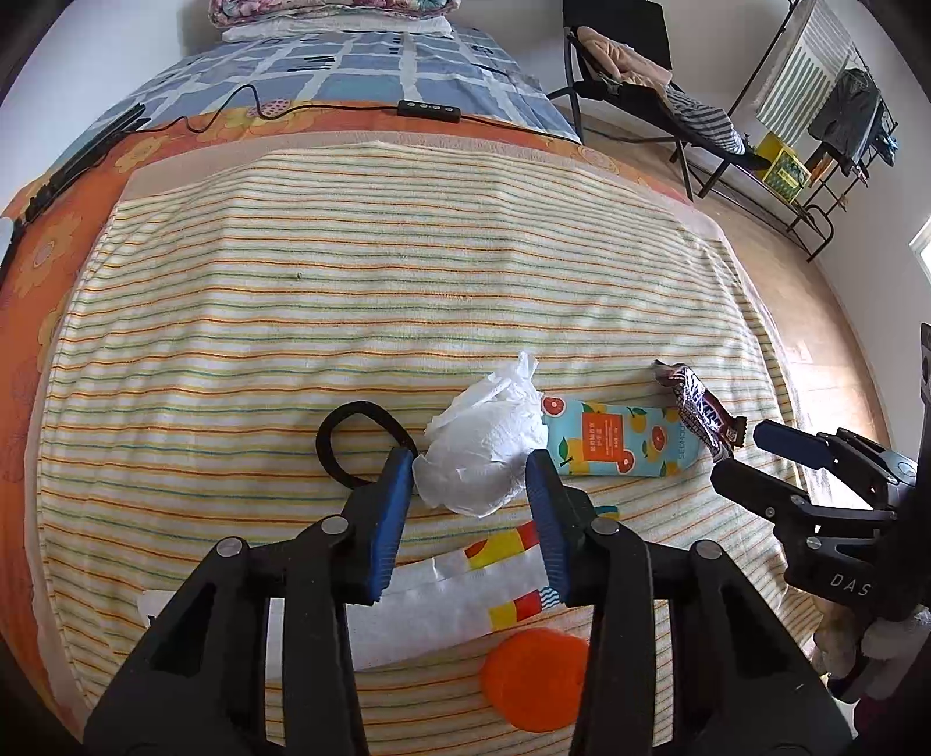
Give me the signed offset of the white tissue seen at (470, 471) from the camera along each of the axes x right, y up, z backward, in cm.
(0.1, -3.3, -10.9)
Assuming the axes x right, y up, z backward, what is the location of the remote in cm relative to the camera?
(-3.6, 26.5, -30.4)
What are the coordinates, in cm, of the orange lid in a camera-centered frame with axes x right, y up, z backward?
(2.2, -10.3, -9.3)
